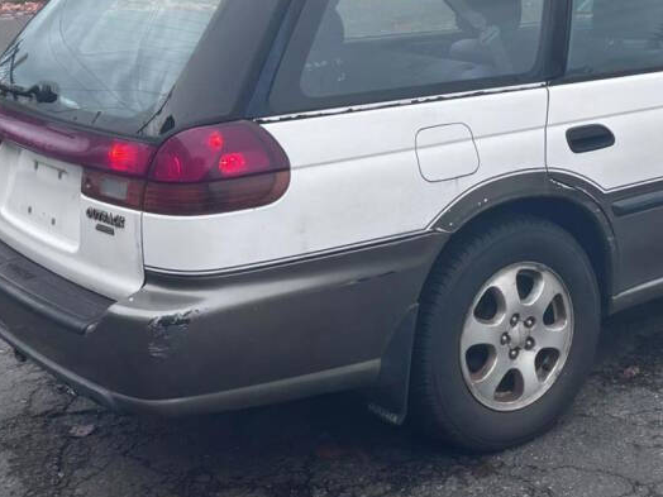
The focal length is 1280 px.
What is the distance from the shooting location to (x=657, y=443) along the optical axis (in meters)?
4.23

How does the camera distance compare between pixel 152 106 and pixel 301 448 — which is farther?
pixel 301 448

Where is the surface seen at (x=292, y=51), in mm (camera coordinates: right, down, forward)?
(-111, -566, 3700)

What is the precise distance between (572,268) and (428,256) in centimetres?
62

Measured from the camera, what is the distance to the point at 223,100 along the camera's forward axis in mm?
3606

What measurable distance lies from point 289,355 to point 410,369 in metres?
0.44

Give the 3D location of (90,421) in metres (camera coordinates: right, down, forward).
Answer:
(-0.83, 0.60, 4.75)

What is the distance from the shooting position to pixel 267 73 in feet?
12.0

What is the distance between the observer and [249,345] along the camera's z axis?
363cm

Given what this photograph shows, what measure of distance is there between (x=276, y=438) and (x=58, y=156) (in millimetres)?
1223

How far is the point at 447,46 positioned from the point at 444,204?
56 cm

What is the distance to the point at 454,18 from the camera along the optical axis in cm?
414

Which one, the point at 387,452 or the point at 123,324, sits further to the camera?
the point at 387,452

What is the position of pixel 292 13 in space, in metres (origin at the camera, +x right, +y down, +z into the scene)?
(-0.11, -0.68, 3.73)

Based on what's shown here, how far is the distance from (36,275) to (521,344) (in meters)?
1.53

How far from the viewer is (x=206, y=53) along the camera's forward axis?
12.1 feet

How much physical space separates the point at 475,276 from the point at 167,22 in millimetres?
1222

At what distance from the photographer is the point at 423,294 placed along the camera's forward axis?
392 centimetres

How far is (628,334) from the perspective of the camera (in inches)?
205

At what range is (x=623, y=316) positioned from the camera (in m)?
5.38
